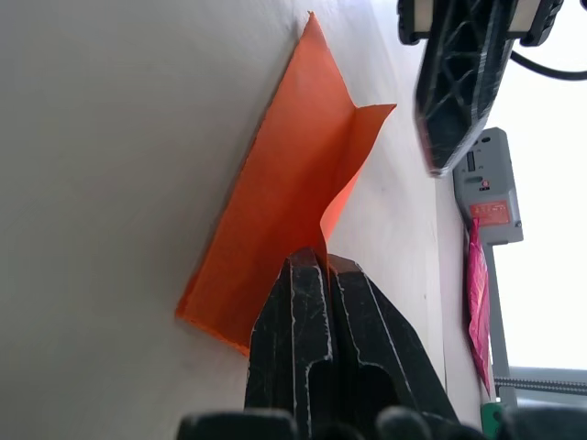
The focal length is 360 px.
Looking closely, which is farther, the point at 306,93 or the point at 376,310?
the point at 306,93

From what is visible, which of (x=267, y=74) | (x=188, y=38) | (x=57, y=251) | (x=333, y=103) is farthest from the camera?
(x=333, y=103)

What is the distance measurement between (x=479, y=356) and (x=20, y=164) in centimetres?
51.0

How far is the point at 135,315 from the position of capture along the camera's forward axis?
0.073m

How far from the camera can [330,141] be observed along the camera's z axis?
0.143 metres

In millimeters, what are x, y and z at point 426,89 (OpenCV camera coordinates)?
(51, -50, 138)

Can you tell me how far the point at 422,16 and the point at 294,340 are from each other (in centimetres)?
14.2

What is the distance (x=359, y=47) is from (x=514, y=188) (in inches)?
15.38

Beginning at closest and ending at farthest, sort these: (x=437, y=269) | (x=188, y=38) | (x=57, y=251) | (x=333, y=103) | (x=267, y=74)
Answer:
(x=57, y=251)
(x=188, y=38)
(x=267, y=74)
(x=333, y=103)
(x=437, y=269)

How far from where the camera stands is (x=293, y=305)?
0.068m

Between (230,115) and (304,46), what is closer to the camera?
(230,115)

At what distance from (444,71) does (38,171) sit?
5.22 inches

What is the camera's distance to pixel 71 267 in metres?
0.065

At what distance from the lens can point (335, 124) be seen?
0.489 ft

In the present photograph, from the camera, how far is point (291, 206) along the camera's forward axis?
0.382ft

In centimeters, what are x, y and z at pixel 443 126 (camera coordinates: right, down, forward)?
(5.6, -3.5, 13.6)

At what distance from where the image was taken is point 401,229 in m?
0.242

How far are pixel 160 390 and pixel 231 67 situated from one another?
3.50 inches

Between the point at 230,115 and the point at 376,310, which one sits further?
the point at 230,115

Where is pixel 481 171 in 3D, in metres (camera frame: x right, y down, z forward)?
(0.274, -0.067, 0.525)

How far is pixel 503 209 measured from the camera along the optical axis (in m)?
0.539

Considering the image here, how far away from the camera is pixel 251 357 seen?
0.061 meters

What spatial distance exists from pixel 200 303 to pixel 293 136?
0.225 feet
